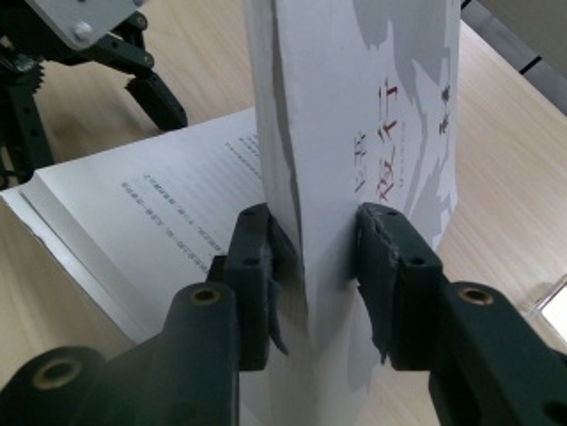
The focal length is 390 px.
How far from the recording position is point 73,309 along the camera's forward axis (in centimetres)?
20.3

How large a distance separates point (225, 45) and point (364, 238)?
284mm

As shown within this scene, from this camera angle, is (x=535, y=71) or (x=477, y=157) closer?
(x=477, y=157)

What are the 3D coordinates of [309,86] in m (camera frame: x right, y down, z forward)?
(0.005, -0.026, 0.080)

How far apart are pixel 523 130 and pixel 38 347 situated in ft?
1.424

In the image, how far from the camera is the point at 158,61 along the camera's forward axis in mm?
304

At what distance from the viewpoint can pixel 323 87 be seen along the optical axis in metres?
0.084

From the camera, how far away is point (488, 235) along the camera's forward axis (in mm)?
301

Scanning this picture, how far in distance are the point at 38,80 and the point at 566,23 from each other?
1.483 m

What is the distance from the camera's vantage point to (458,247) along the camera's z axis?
11.30 inches

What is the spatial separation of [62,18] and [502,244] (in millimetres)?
314

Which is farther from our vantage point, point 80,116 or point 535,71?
point 535,71

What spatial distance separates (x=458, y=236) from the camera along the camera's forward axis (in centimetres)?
29.2

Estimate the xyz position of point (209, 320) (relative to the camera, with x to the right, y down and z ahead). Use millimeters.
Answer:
(-12, 17, 62)

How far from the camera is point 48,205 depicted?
0.179 m

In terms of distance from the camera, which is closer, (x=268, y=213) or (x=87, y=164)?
(x=268, y=213)

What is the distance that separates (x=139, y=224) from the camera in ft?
0.624

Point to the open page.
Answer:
(178, 203)
